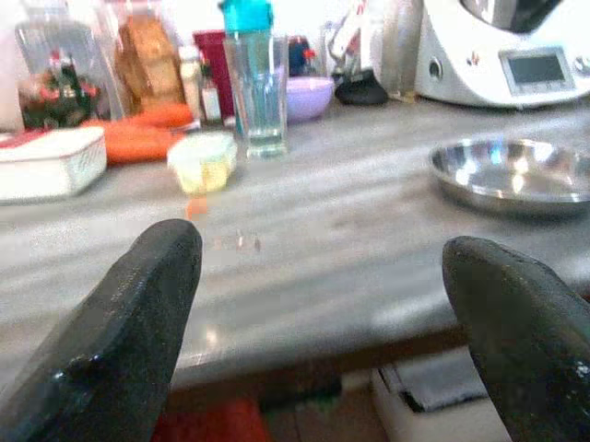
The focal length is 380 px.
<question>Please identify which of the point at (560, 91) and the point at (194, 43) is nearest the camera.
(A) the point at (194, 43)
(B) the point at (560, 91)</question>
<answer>(B)</answer>
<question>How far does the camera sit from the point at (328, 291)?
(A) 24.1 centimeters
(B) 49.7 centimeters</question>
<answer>(A)</answer>
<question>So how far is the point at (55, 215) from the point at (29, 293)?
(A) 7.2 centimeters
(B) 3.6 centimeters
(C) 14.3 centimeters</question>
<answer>(C)</answer>
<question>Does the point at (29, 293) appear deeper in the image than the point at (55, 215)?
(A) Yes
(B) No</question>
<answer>(B)</answer>
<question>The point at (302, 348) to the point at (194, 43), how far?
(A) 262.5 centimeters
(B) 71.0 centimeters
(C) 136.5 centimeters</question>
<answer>(B)</answer>
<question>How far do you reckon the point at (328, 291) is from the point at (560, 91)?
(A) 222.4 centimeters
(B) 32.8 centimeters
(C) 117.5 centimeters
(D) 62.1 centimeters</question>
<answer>(D)</answer>
